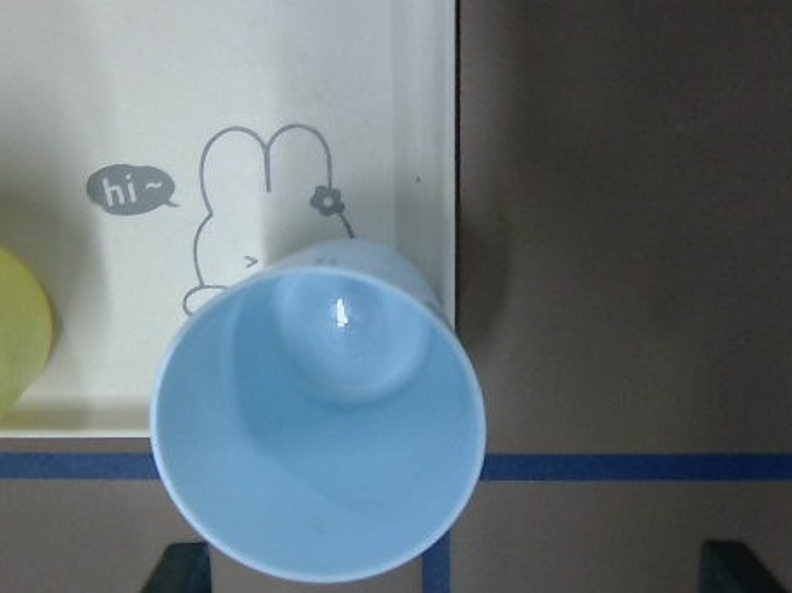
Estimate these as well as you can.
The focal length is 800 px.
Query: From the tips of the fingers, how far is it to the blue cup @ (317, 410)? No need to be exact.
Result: The blue cup @ (317, 410) is 4 in away.
